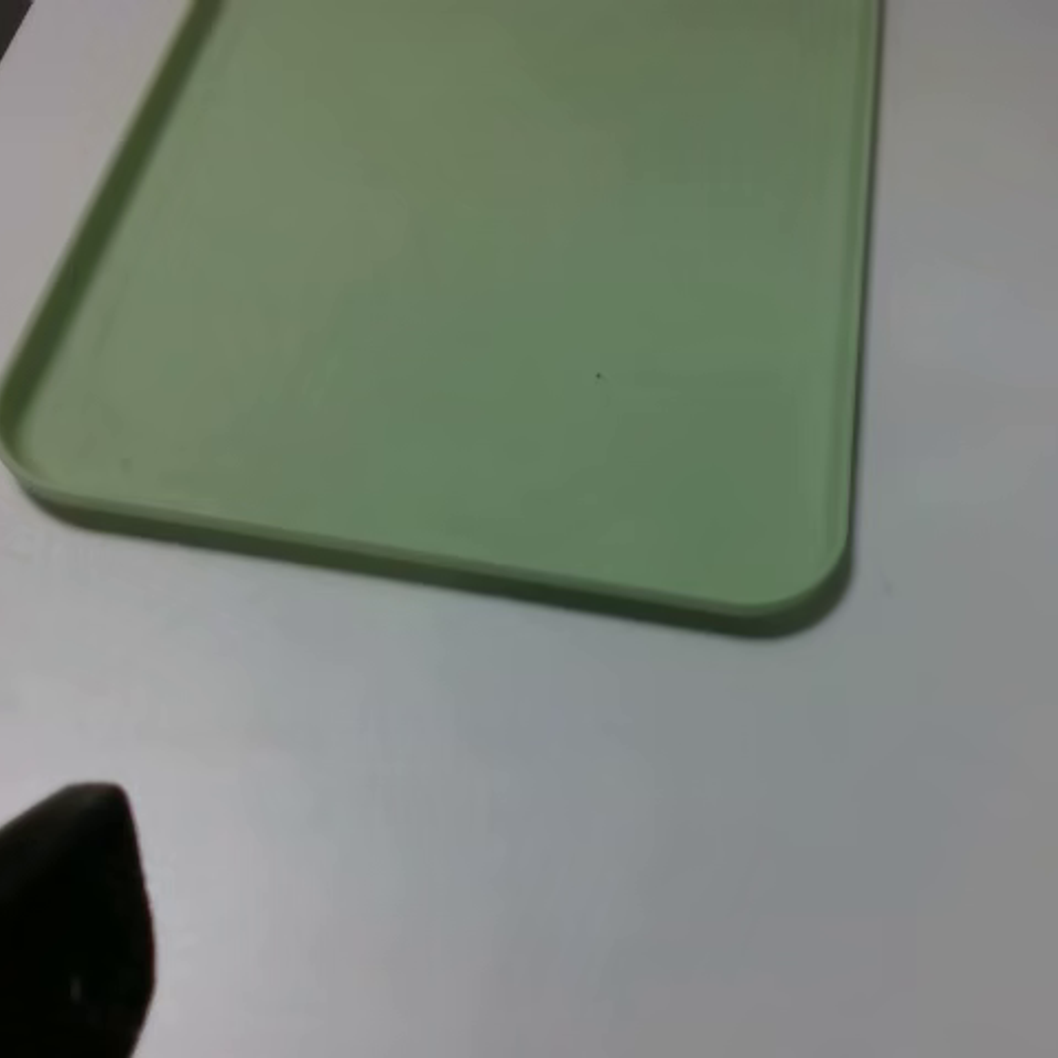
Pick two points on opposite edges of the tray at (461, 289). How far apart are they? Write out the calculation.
Real size ≈ 27.2 cm
Edge pixels: (58, 271), (863, 320)
Apparent size = √((863 − 58)² + (320 − 271)²) = 806 px
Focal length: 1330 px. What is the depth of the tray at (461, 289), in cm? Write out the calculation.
Distance from the camera = focal length × real size / apparent size = 1330 × 27.2 / 806 = 44.9 cm
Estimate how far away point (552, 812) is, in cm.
36.7
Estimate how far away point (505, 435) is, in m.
0.431
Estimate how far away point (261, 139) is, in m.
0.494
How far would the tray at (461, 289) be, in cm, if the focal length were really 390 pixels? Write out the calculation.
Distance from the camera = focal length × real size / apparent size = 390 × 27.2 / 806 = 13.2 cm
